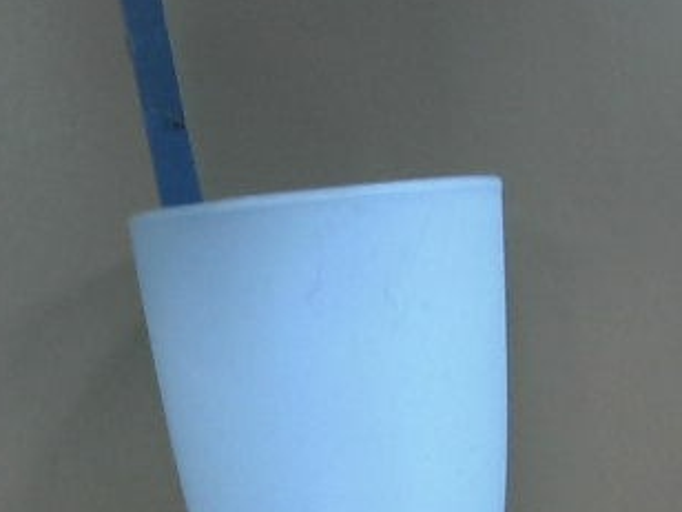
Input: Between the spot at pixel <129, 173> and the spot at pixel <260, 189>, what's the distance, in millimeters? Reply in plain English.
Output: Somewhere around 35mm.
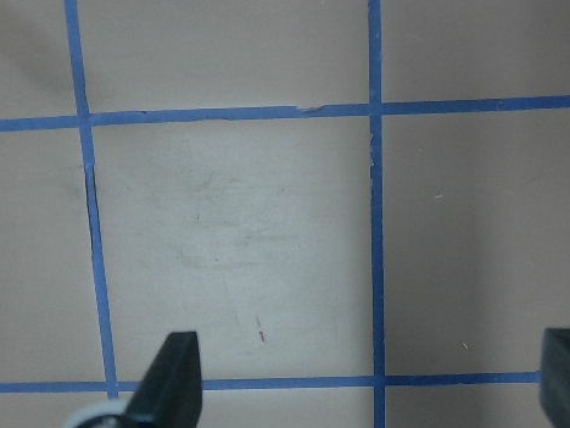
Input: Between the spot at pixel <232, 371> and the spot at pixel <12, 20>, what's the distance, in millimeters? Reply in plain English.
Output: Somewhere around 343mm.
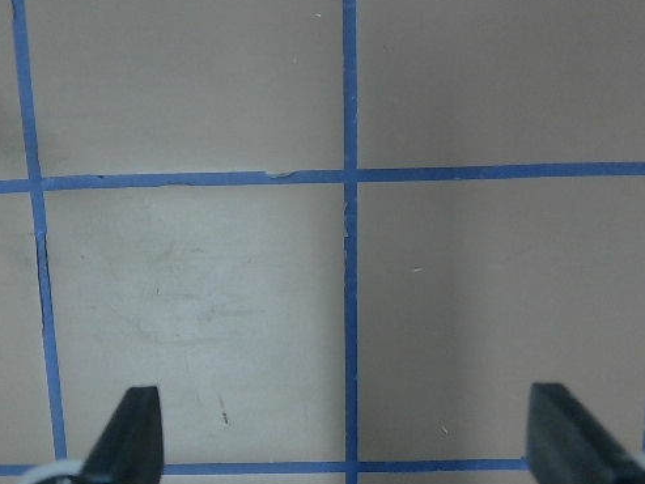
Input: Between the spot at pixel <383, 168> and the spot at pixel <535, 20>, what's the distance, in millimeters? Reply in plain English.
Output: Somewhere around 150mm.
